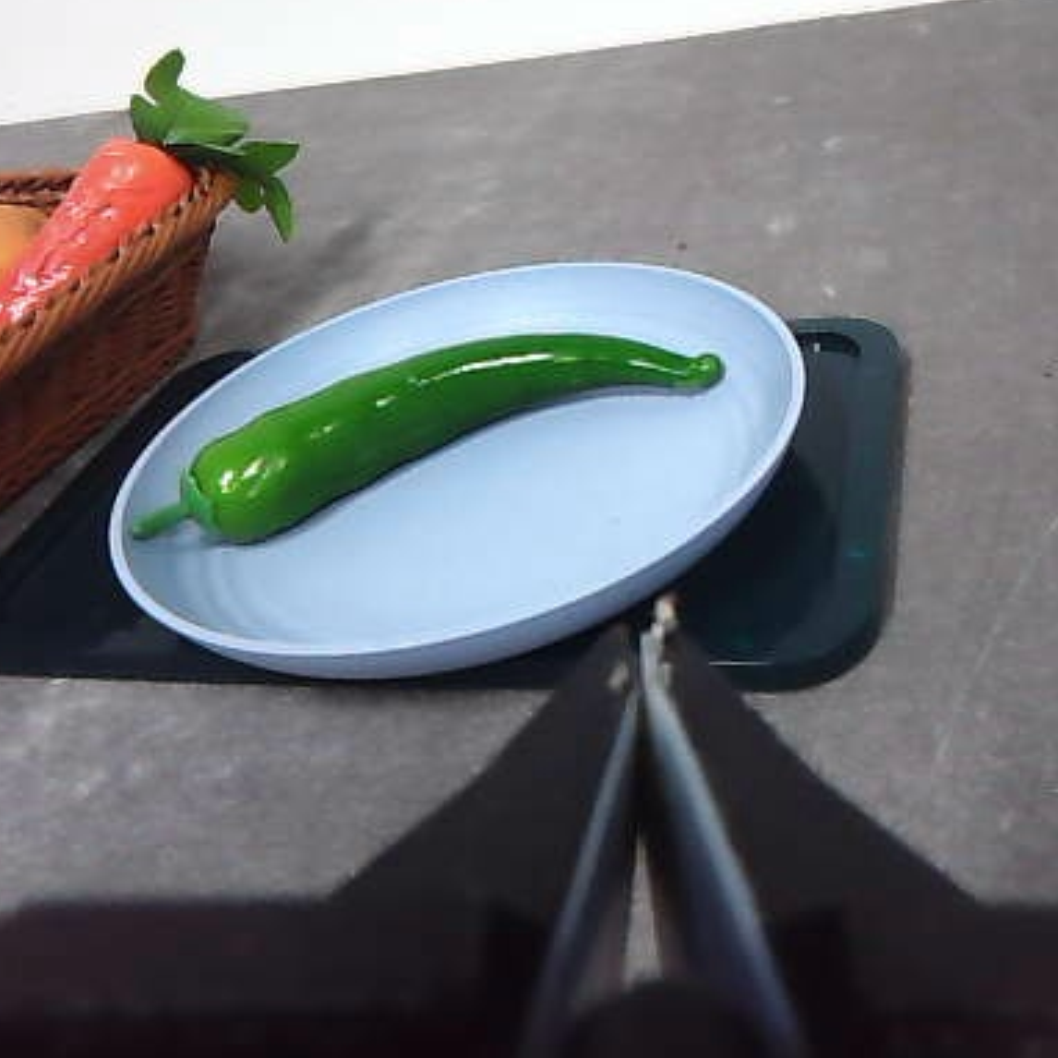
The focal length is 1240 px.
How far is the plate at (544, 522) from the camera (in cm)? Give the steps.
True size ≈ 18.8 cm
Opposite edges: (123, 586), (801, 360)
Size in pixels = √((801 − 123)² + (586 − 360)²) = 715 px
Depth = focal length × true size ÷ size in pixels = 1240 × 18.8 ÷ 715 = 32.6 cm
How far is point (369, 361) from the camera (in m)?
0.413
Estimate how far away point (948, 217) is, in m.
0.475
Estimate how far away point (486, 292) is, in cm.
42.7
